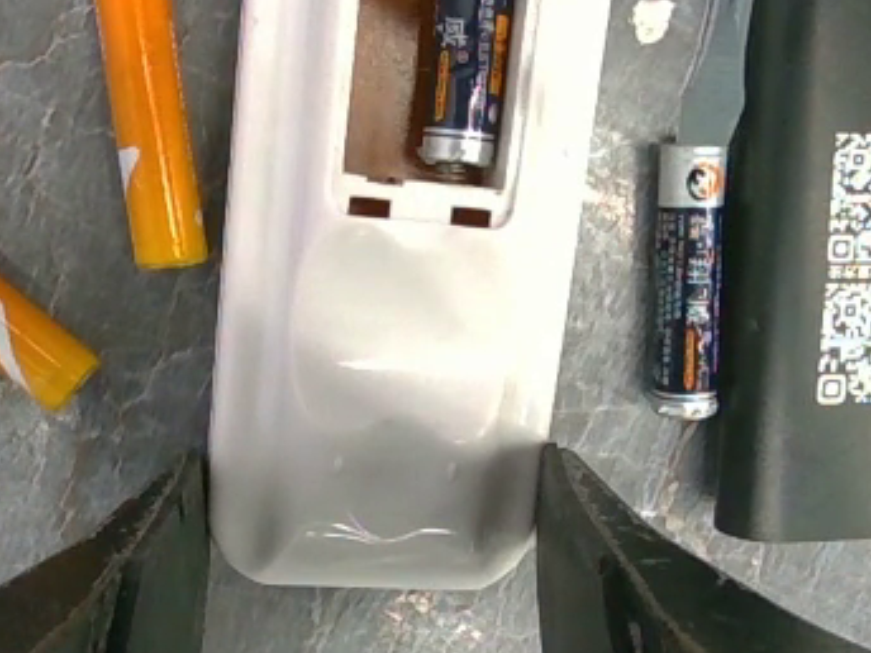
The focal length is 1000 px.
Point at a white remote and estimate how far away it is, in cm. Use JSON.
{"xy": [375, 378], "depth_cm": 13.6}
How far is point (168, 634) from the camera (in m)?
0.108
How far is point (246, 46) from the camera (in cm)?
12.9
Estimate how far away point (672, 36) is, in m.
0.151
